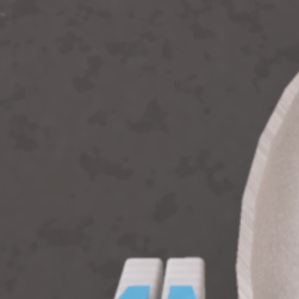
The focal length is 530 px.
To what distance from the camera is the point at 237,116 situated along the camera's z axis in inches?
7.32

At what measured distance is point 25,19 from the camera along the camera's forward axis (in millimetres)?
202

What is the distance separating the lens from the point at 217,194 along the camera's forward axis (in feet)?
0.568

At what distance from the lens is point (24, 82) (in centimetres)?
19.1

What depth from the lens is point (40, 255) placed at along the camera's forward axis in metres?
0.165

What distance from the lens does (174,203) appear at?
0.172 metres

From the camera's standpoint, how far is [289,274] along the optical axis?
0.141 m

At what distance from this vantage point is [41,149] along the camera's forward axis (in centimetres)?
18.0
